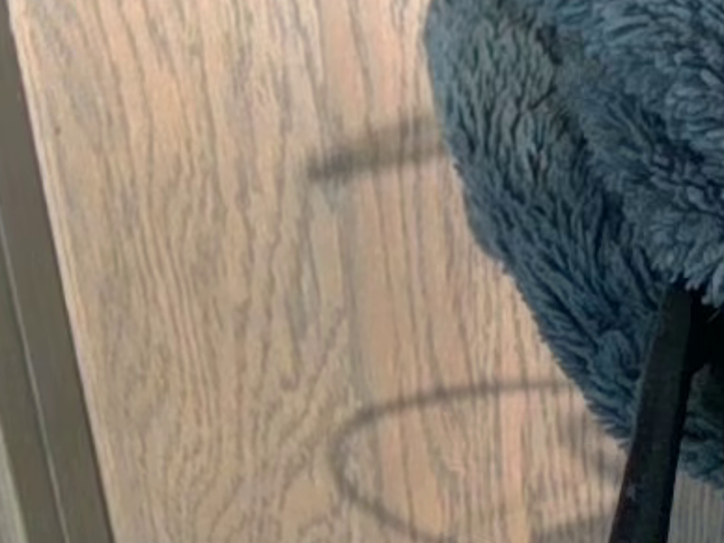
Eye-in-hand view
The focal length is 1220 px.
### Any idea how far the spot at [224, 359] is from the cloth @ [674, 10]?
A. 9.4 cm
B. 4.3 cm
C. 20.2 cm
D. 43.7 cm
D

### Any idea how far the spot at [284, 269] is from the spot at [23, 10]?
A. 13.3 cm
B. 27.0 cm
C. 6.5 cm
A

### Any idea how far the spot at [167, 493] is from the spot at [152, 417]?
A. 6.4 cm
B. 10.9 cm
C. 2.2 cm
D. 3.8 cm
D

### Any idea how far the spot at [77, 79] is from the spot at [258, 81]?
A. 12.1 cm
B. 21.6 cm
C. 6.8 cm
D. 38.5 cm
C

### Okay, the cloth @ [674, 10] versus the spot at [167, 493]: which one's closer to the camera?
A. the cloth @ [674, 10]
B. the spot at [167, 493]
A

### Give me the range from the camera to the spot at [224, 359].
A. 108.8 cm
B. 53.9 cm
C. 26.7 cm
B

